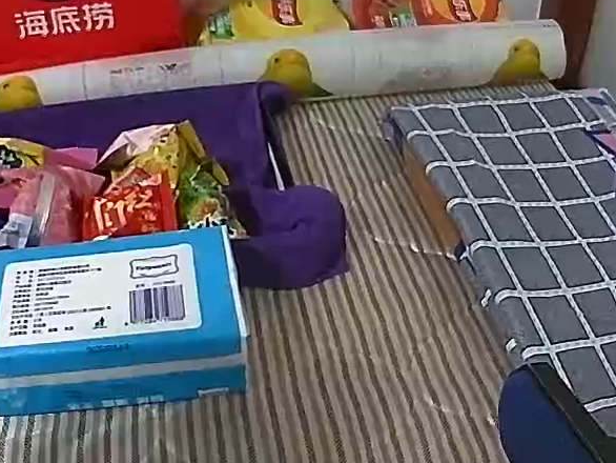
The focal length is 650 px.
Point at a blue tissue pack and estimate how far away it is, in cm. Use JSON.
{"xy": [127, 318], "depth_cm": 34.1}
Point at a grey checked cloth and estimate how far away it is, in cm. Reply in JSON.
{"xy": [607, 270], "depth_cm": 38.9}
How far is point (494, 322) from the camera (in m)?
0.376
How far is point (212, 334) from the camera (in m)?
0.334
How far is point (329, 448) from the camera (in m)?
0.332
